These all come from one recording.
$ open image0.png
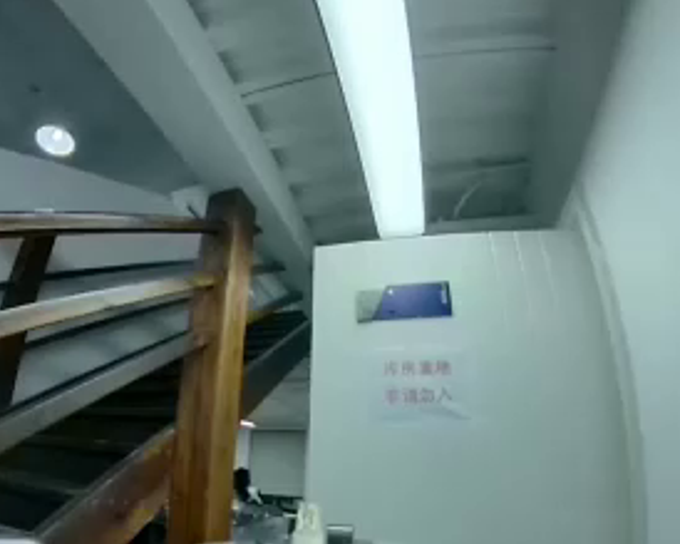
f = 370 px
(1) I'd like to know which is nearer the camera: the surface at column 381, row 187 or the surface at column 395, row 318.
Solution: surface at column 395, row 318
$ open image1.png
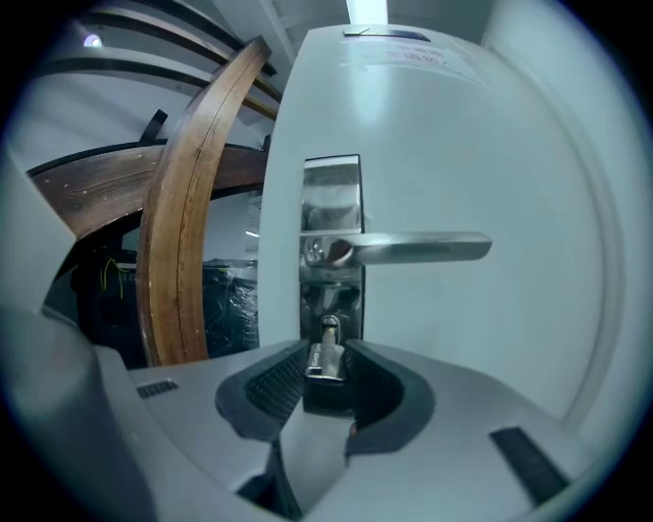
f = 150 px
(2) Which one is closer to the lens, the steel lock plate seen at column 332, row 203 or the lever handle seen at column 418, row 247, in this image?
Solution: lever handle
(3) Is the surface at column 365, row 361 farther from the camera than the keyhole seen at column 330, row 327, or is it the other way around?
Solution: keyhole seen at column 330, row 327
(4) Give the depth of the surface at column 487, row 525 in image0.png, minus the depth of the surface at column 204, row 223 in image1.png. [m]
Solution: 0.40
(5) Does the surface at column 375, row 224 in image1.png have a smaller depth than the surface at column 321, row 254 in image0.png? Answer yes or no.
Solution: Yes.
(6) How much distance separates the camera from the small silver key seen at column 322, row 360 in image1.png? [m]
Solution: 0.10
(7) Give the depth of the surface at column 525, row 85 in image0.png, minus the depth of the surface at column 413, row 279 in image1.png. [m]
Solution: 1.16
